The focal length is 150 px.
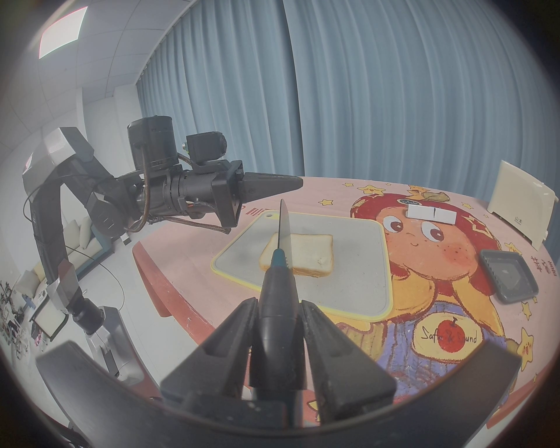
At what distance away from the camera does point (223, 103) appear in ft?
3.543

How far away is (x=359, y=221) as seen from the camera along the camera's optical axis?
0.271 metres

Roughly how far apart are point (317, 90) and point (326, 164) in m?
0.501

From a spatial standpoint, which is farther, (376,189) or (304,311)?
(376,189)

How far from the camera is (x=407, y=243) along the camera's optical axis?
0.654 feet

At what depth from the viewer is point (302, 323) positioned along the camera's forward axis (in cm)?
6.7

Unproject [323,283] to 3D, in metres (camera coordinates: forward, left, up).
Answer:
(0.172, -0.053, -0.072)

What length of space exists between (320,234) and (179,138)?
7.390 feet

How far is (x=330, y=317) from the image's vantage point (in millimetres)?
137

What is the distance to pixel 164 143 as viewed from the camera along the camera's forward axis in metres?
0.129

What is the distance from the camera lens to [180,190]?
148mm

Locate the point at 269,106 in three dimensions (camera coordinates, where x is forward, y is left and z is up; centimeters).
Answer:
(92.5, 7.6, 84.9)

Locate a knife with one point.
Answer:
[284, 230]

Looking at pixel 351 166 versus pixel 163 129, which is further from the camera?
pixel 351 166

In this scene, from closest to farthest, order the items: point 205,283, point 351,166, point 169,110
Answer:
point 205,283 < point 351,166 < point 169,110

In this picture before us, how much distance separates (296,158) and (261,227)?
0.894 m

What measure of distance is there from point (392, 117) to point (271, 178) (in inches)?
37.92

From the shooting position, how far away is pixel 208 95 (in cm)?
109.9

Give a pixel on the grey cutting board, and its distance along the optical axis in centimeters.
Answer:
(356, 262), 18.8 centimeters
